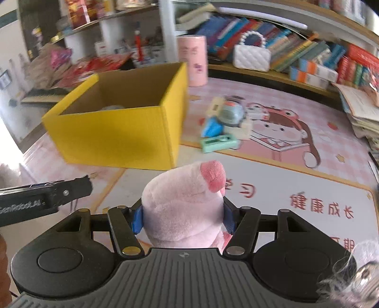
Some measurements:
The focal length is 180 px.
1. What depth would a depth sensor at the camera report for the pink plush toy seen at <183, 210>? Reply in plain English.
The camera sees the pink plush toy seen at <183, 210> at a depth of 10.6 centimetres.
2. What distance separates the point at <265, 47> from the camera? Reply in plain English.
The distance from the camera to the point at <265, 47> is 46.5 centimetres.
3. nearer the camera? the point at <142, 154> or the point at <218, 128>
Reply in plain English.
Measured from the camera, the closer of the point at <142, 154> and the point at <218, 128> is the point at <142, 154>.
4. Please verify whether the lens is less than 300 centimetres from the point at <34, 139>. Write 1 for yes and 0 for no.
1
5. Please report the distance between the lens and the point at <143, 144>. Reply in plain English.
The photo places the point at <143, 144> at a depth of 25.1 centimetres.
